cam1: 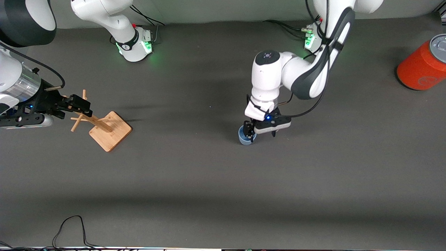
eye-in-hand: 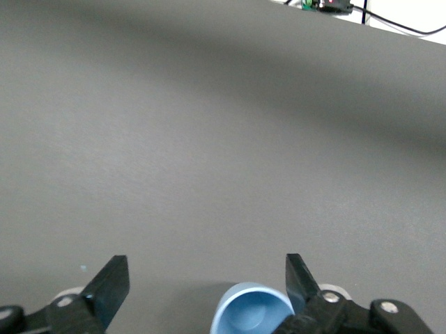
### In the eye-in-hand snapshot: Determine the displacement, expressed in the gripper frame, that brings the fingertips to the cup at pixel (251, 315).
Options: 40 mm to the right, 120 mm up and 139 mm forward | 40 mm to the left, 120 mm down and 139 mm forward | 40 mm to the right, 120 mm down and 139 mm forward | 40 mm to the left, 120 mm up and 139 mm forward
40 mm to the right, 120 mm down and 139 mm forward

